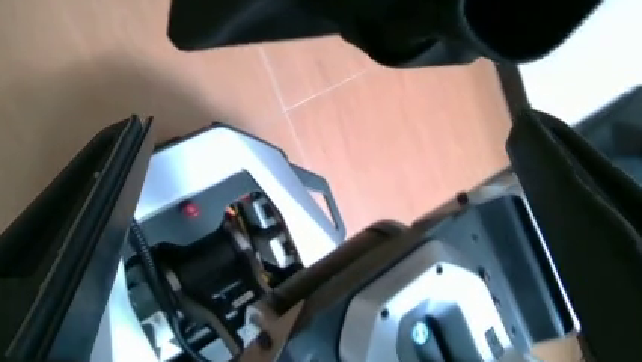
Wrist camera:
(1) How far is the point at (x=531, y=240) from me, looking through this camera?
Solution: approximately 0.445 meters
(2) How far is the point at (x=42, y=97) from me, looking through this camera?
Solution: approximately 1.011 meters
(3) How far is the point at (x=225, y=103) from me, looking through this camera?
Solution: approximately 1.226 meters
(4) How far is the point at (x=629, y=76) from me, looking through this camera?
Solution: approximately 1.663 meters
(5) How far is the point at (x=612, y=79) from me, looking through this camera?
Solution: approximately 1.709 meters
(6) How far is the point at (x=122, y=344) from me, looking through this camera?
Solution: approximately 0.874 meters
